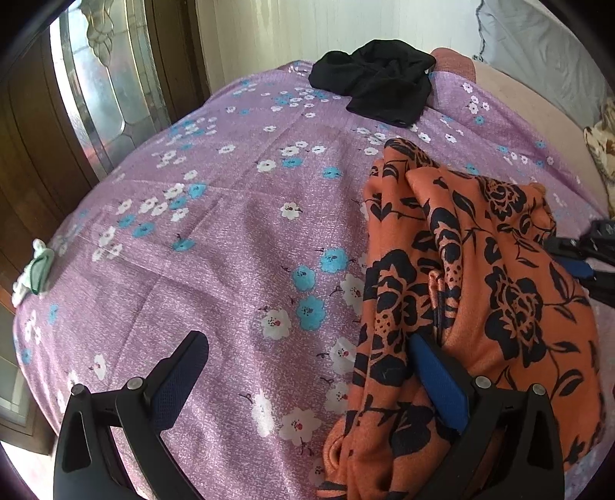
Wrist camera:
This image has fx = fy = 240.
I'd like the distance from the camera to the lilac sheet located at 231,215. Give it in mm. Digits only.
196
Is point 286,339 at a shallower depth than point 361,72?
yes
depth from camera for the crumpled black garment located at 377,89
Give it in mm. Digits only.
333
